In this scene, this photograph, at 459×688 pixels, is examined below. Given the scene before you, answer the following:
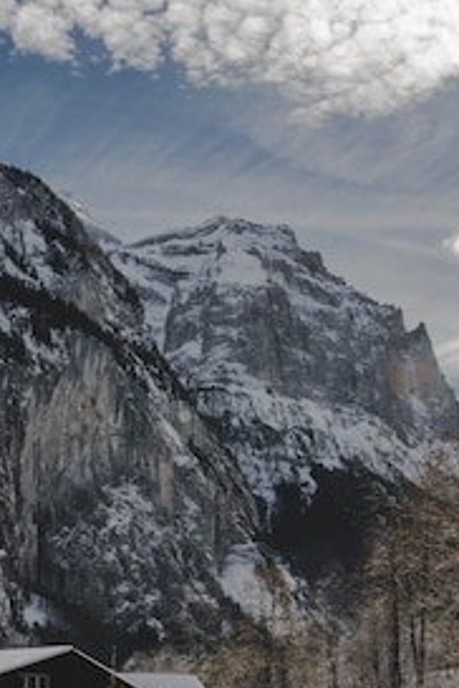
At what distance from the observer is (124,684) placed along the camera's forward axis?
189 ft

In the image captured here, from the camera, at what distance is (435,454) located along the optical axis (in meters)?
66.5

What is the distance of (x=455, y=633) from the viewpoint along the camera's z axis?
238ft

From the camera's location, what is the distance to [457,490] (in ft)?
183
